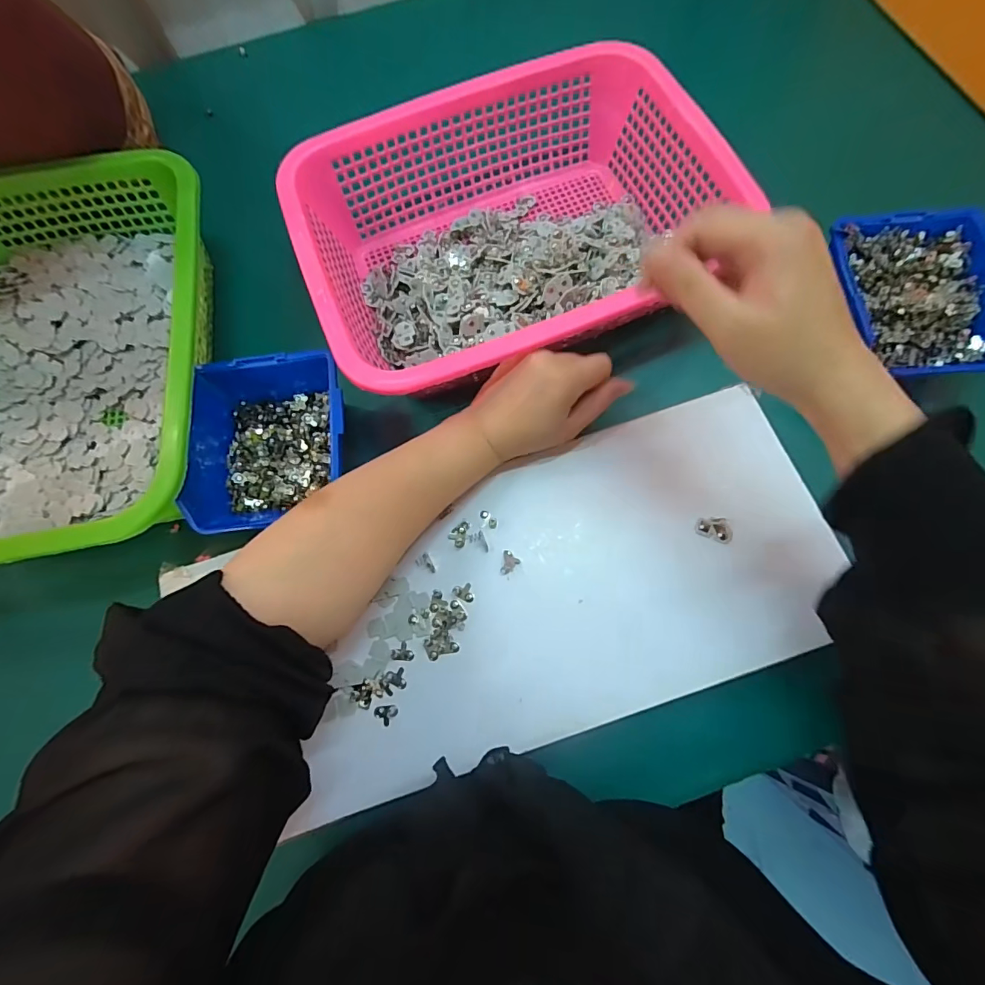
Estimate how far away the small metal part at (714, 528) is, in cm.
34.8
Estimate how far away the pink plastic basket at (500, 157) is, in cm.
41.1
